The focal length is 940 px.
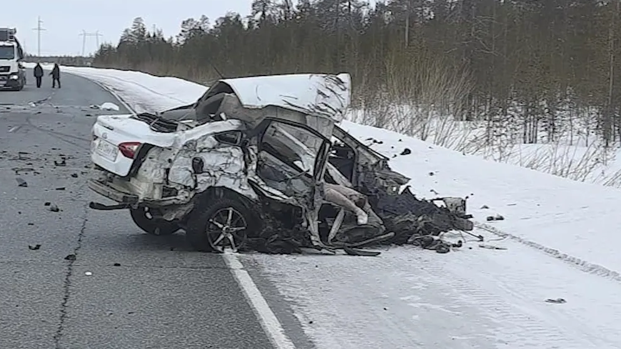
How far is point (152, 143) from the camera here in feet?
30.4

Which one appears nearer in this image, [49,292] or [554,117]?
[49,292]

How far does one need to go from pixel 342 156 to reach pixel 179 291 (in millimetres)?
3821

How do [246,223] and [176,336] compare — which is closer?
[176,336]

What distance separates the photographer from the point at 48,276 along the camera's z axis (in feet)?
26.5

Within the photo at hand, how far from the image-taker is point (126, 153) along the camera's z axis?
933 cm

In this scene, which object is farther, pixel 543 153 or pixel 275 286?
pixel 543 153

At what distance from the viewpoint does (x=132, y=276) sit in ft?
27.0

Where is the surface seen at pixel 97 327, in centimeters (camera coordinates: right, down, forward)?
(-149, 107, 648)

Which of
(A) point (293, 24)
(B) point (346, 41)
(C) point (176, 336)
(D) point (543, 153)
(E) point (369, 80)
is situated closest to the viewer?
(C) point (176, 336)

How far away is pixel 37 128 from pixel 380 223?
61.5ft

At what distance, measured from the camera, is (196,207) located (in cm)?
940

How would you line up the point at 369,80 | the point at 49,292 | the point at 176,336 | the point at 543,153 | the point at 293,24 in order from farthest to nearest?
1. the point at 293,24
2. the point at 369,80
3. the point at 543,153
4. the point at 49,292
5. the point at 176,336

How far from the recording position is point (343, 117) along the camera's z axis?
1043cm

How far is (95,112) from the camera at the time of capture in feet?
115

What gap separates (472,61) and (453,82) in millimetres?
17978

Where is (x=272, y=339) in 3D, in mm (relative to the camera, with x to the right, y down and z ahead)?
(-258, 1124, 6315)

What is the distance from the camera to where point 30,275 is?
8.08 metres

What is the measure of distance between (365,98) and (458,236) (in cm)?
1861

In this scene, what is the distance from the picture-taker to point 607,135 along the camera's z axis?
3841 centimetres

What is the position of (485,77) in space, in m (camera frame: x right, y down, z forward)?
(7.74, -4.28, 41.95)

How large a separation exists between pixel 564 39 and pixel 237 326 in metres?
43.2

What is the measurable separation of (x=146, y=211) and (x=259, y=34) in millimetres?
50561
